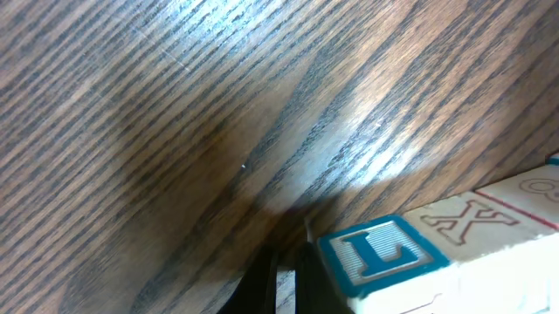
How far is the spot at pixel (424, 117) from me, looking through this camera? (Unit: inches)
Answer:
I'd estimate 3.6 in.
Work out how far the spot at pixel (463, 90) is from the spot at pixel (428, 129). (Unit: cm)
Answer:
~1.7 cm
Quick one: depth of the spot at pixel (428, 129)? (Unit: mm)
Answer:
Maybe 93 mm.
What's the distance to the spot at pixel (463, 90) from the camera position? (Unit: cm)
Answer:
Looks like 9.1 cm.
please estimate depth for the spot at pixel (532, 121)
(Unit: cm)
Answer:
It's roughly 9.8 cm from the lens.
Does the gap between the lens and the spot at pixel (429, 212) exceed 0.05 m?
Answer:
yep
